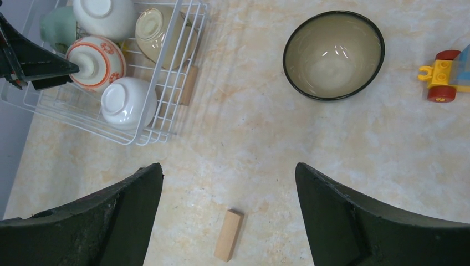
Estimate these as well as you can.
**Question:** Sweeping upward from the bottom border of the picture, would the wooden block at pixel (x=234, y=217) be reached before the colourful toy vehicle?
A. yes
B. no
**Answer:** A

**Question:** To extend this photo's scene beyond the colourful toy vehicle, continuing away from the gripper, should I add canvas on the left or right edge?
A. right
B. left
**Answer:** A

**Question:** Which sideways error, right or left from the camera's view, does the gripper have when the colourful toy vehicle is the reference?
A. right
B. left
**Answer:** B

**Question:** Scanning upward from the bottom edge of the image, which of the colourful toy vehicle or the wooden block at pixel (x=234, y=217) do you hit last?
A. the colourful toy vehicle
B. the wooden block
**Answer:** A

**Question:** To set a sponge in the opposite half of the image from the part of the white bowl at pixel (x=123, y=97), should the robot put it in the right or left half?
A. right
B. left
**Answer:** A

